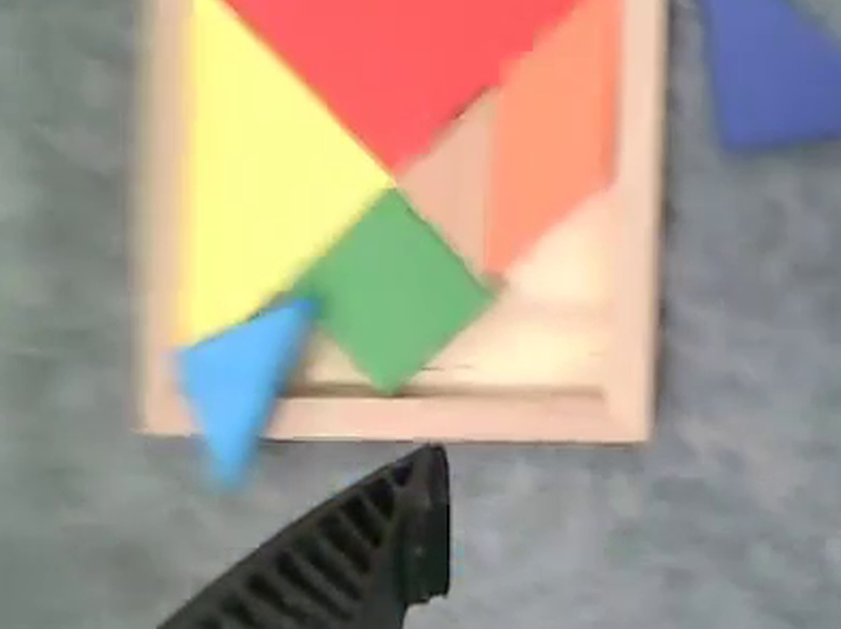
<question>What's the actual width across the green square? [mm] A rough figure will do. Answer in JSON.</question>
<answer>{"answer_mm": 37}</answer>
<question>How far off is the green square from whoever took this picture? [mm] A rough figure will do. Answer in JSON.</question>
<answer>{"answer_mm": 246}</answer>
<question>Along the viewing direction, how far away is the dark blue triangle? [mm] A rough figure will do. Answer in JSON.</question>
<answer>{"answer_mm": 230}</answer>
